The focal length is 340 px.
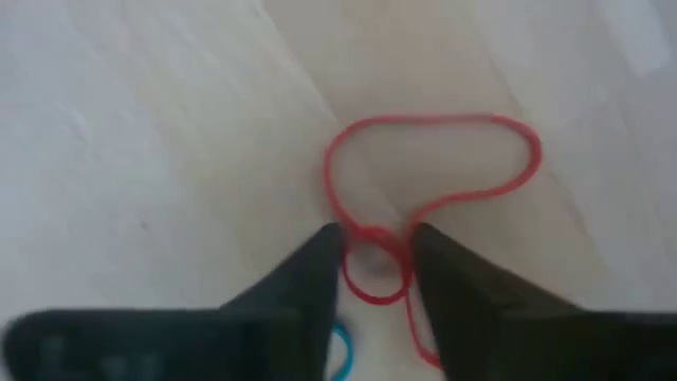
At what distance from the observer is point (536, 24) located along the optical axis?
0.237 feet

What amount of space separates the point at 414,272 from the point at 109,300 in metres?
0.078

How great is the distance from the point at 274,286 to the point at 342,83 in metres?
0.043

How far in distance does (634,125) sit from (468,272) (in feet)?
0.173

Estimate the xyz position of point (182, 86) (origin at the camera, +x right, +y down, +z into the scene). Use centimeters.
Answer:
(-3.4, -2.3, 7.6)

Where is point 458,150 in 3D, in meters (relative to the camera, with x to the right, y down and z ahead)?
(0.027, -0.008, 0.075)

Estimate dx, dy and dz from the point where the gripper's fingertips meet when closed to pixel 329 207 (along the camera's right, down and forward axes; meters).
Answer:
(-0.012, -0.014, -0.031)

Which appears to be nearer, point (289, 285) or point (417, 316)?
point (289, 285)

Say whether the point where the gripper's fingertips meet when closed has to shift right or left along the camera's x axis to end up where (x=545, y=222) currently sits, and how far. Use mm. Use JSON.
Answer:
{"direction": "right", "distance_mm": 38}

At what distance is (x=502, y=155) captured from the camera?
0.076 meters

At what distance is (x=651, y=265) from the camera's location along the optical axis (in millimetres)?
84

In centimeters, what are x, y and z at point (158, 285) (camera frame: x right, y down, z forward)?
(-4.5, 2.4, 8.5)

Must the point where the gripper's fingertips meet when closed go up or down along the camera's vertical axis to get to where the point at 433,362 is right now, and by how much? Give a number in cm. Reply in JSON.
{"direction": "down", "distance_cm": 2.5}

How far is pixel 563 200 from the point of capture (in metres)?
0.078

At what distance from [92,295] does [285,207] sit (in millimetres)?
56

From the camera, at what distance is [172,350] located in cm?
3.4

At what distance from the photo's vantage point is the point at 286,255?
0.265ft

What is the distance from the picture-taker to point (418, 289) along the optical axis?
8.7 cm

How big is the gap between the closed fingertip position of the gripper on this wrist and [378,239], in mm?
31

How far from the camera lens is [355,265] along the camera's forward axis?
80 millimetres

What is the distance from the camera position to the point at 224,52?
0.239ft

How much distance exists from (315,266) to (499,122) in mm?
50

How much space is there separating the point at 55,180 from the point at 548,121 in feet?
0.374
